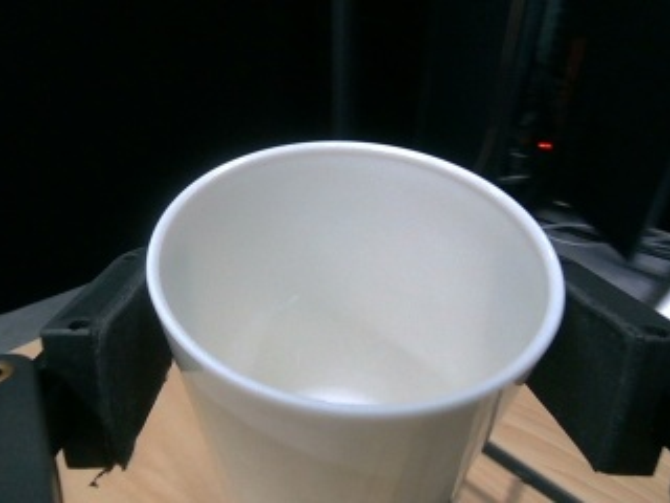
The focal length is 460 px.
> What distance is the point at [91, 453] from the camera at?
~0.07 metres.
> What distance is the cup seen at [352, 313] from the camera at?
~0.14 metres.
> What distance is the point at [627, 89] from the camera at?
~1.55 metres.
> What distance is the point at [509, 122] from the camera at?
~1.39 metres.
> What distance is the point at [310, 227] from the camera at?
~0.12 metres.
> What distance is the point at [662, 294] from the camera at?
~1.55 metres.
> So how far away from us is the point at [516, 84] in this picture?
~1.32 metres.
